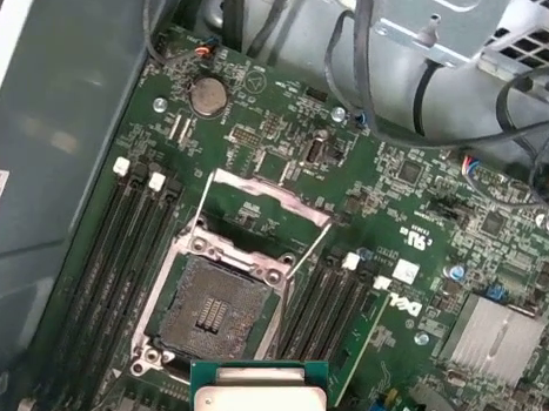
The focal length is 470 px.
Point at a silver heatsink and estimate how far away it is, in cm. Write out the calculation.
Position in the image: (494, 341)
Endpoints: (456, 324), (529, 358)
Span in pixels = √((529 − 456)² + (358 − 324)²) = 81 px
Real span ≈ 4.7 cm
Depth = focal length × real span / span in pixels = 470 × 4.7 / 81 = 27.3 cm
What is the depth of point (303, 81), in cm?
26.7
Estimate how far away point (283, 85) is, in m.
0.266
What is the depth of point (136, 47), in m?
0.247
